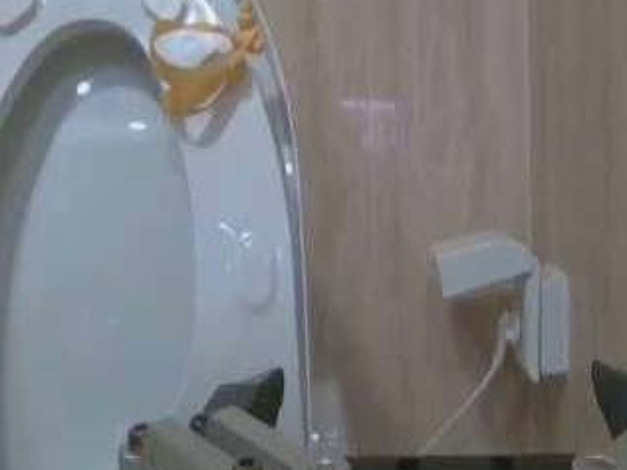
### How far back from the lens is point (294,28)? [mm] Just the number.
866

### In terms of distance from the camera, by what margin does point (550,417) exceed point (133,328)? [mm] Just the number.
148

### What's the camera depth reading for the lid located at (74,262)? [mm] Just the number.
612

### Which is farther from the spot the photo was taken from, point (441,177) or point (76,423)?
point (441,177)

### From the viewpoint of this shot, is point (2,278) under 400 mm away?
Nope

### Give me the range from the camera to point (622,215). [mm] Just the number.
547

